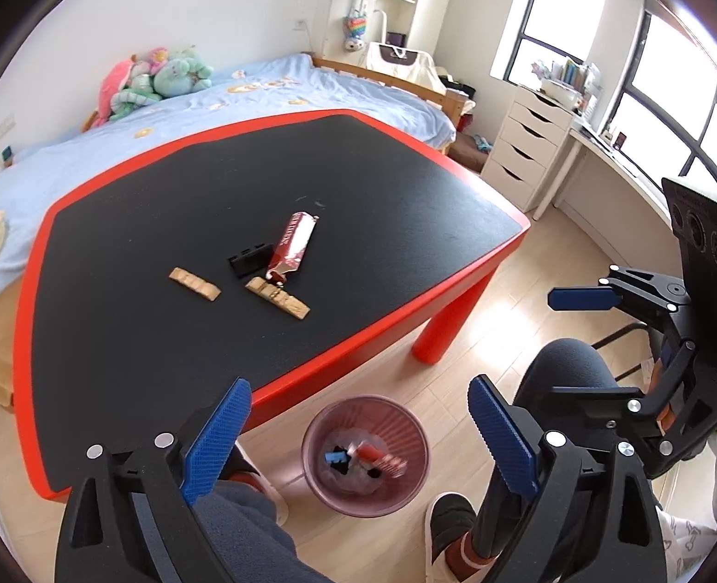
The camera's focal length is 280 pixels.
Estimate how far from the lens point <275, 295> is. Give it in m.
0.221m.
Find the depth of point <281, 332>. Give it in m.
0.210m.
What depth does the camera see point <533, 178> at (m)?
1.232m.
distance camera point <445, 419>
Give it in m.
0.640m.
